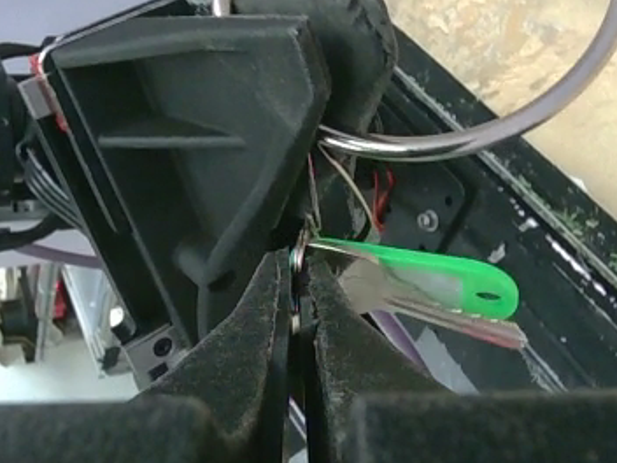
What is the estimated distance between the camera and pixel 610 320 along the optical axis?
34.8cm

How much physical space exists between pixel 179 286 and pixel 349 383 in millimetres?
116

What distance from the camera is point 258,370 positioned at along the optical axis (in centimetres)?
8.2

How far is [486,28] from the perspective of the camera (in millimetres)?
394

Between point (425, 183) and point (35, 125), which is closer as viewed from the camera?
point (35, 125)

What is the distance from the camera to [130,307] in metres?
0.199

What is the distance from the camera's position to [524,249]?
1.266ft

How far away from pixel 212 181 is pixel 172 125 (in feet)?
0.053

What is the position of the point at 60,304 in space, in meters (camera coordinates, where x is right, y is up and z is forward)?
(-0.564, -0.164, 1.570)

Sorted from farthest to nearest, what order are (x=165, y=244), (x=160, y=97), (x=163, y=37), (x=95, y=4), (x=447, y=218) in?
(x=95, y=4) > (x=447, y=218) > (x=165, y=244) > (x=160, y=97) > (x=163, y=37)

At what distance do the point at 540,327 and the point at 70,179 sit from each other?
285 millimetres

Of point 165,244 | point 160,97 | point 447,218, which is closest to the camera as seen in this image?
point 160,97

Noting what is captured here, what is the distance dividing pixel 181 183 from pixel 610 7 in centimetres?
10.6

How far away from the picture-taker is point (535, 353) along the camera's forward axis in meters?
0.384

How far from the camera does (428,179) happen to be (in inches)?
17.04

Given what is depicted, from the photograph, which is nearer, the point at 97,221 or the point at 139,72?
the point at 139,72

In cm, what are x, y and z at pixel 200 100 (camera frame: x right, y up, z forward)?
(-2.2, 2.7, 14.2)

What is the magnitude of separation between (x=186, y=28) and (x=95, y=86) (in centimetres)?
4.2

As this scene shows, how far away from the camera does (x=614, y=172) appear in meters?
0.339

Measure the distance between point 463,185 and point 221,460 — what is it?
38.6 cm

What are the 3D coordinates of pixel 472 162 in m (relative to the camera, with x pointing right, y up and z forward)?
(0.098, 0.042, 0.412)

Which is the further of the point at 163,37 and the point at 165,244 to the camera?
the point at 165,244

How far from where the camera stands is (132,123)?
0.164 m
